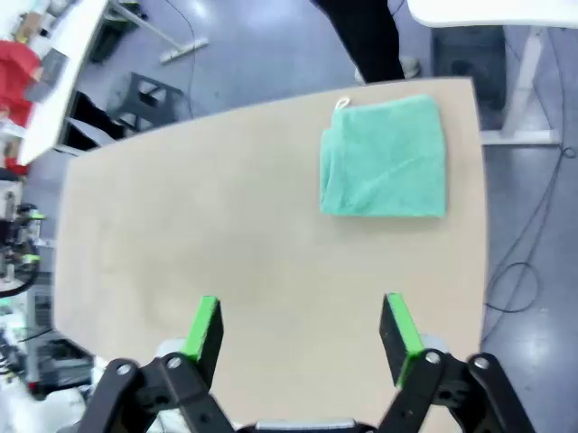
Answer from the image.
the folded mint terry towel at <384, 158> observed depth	45 cm
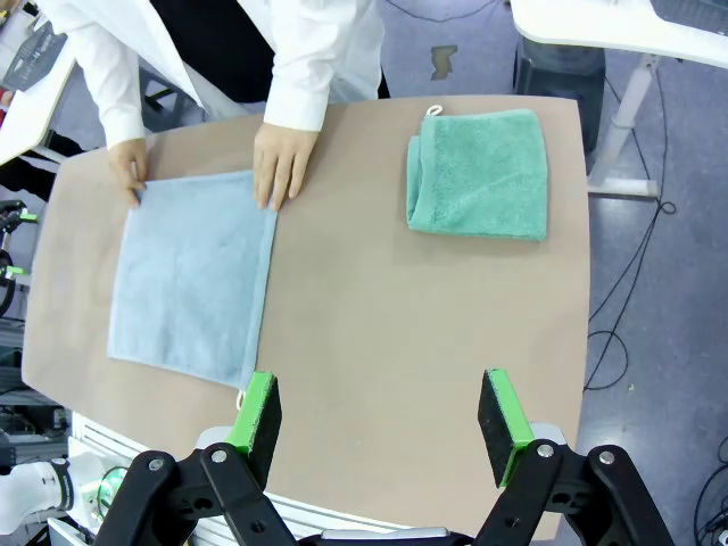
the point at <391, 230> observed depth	55 cm
